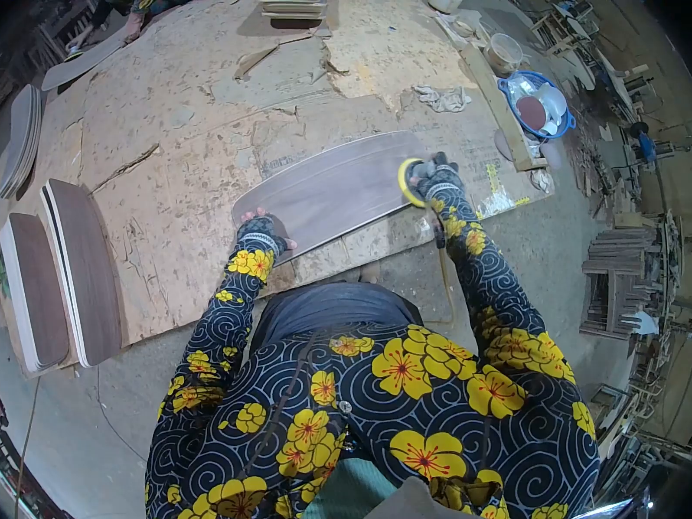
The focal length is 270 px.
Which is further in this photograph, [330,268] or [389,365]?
[330,268]

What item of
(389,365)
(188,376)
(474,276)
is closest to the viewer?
(389,365)

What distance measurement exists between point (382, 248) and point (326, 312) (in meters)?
0.293

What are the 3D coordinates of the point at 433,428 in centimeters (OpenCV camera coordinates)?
(7.3, 13.6, 17.6)

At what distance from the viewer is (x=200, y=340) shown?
0.341 metres

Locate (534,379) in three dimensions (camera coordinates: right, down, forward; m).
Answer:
(0.183, 0.111, 0.189)

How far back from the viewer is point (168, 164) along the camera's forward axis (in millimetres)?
540

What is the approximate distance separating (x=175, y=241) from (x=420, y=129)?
0.702 m

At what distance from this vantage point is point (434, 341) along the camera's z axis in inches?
10.45

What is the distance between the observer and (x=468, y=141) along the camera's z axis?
0.689 metres

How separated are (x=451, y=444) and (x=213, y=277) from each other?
0.595 m

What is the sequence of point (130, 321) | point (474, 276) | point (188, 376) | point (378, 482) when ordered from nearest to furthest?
point (378, 482) → point (188, 376) → point (474, 276) → point (130, 321)

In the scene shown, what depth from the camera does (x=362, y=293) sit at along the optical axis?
440 millimetres

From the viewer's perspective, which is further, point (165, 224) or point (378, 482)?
point (165, 224)

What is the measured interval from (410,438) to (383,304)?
26.9 centimetres

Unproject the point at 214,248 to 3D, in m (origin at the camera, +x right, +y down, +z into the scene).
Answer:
(-0.310, -0.029, 0.576)

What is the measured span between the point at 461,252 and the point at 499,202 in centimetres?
41.9

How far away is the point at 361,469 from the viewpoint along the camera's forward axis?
0.502 ft

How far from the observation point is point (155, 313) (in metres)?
0.542

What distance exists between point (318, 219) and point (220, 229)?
237 millimetres

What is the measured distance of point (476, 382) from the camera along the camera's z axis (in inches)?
7.97

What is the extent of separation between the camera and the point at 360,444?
0.177 m
